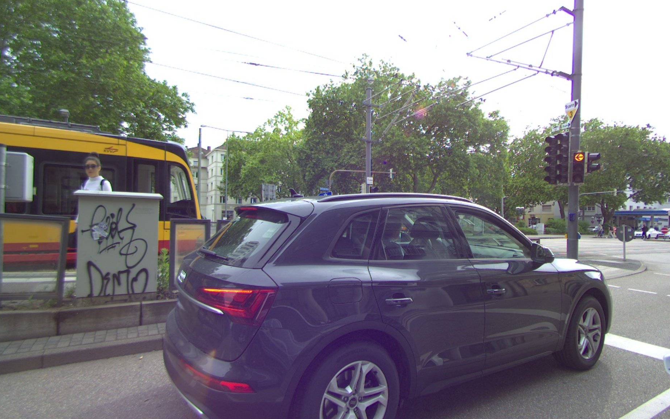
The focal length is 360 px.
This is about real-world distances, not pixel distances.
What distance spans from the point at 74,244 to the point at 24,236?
5996 mm

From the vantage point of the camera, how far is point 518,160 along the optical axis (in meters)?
76.2

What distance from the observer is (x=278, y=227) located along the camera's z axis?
7.32ft

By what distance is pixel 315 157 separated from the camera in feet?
149

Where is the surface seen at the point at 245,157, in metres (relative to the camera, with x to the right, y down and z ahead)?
(-14.82, -8.33, 59.42)

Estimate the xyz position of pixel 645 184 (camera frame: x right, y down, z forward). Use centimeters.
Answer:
(5350, -418, 6124)

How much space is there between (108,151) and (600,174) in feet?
235

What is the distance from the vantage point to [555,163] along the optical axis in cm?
986

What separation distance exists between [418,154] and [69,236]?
1337 inches

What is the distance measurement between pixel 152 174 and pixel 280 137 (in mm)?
41223

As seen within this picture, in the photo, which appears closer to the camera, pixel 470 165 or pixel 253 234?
pixel 253 234

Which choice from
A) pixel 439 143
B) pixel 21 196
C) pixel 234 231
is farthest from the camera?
pixel 439 143

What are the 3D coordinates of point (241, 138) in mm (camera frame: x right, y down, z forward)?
(-17140, -12494, 65453)

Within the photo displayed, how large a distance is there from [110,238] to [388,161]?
124ft

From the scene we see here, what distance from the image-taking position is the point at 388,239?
376 centimetres

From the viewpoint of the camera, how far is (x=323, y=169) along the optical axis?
5269cm

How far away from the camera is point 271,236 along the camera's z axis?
2231 mm

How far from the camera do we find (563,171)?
978cm

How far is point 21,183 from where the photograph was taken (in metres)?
3.86

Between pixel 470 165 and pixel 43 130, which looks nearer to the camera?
pixel 43 130

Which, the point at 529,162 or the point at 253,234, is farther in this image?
the point at 529,162

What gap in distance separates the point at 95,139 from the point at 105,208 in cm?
613

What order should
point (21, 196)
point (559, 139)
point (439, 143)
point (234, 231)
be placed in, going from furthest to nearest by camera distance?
point (439, 143) > point (559, 139) > point (21, 196) > point (234, 231)
